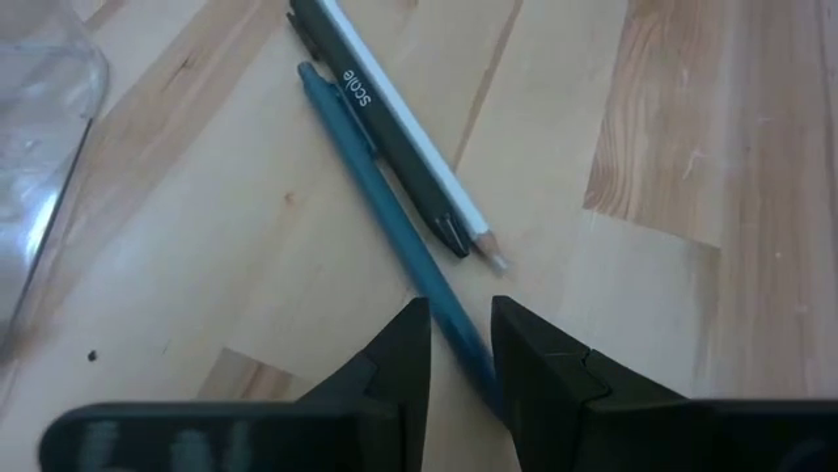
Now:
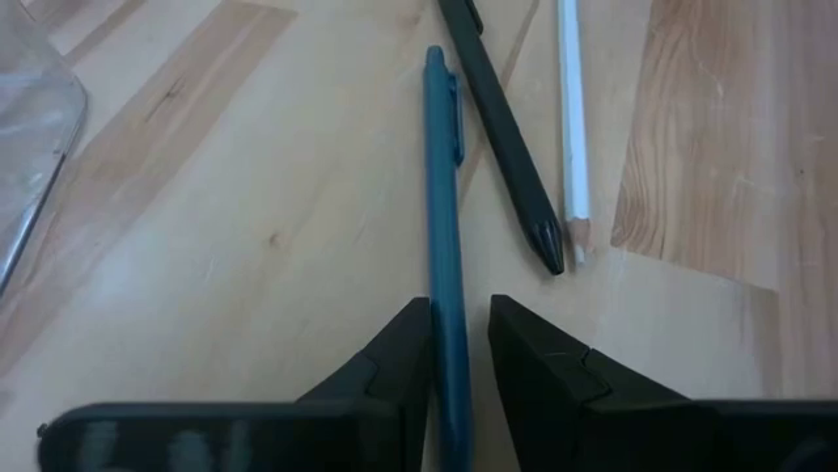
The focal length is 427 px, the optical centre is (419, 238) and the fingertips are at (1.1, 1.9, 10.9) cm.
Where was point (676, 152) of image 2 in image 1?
[643, 128]
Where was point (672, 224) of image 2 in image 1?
[636, 190]
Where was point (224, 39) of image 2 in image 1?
[235, 15]
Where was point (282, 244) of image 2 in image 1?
[296, 202]
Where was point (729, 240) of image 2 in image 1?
[684, 205]
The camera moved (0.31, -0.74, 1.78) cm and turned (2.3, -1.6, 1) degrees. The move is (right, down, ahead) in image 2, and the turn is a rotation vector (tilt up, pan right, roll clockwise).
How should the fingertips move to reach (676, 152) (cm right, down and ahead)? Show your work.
Same point in image 1: (643, 128)
Lens distortion: small
Corrected for the turn = (643, 128) rotated by (-2.3, 1.6, -1) degrees = (654, 141)
Shift in x = 654 - 676 = -22 px
Pixels from centre = 654 - 419 = 235 px
Depth = (focal length × move right - pixels from centre × move ahead) / shift = (427 × 0.31 - 235 × 1.78) / (-22) = (132.37 - 418.3) / (-22) = -285.93 / (-22) = 13.0 cm
Right of the camera = (x - centre x) × depth / focal length = (676 - 419) × 13.0 / 427 = 7.8 cm
Down from the camera = (y - centre y) × depth / focal length = (152 - 238) × 13.0 / 427 = -2.6 cm
Offset = (right, down, depth) - fingertips = (7.8, -2.6, 13.0) - (1.1, 1.9, 10.9) = (6.7, -4.5, 2.1) cm
Would closing now pinch that exact spot? no
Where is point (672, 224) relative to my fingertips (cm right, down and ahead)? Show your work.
Same point in image 1: (636, 190)
Lens distortion: small
Corrected for the turn = (636, 190) rotated by (-2.3, 1.6, -1) degrees = (650, 203)
Shift in x = 650 - 672 = -22 px
Pixels from centre = 650 - 419 = 231 px
Depth = (focal length × move right - pixels from centre × move ahead) / shift = (427 × 0.31 - 231 × 1.78) / (-22) = (132.37 - 411.18) / (-22) = -278.81 / (-22) = 12.7 cm
Right of the camera = (x - centre x) × depth / focal length = (672 - 419) × 12.7 / 427 = 7.5 cm
Down from the camera = (y - centre y) × depth / focal length = (224 - 238) × 12.7 / 427 = -0.4 cm
Offset = (right, down, depth) - fingertips = (7.5, -0.4, 12.7) - (1.1, 1.9, 10.9) = (6.4, -2.3, 1.8) cm
Would closing now pinch that exact spot? no
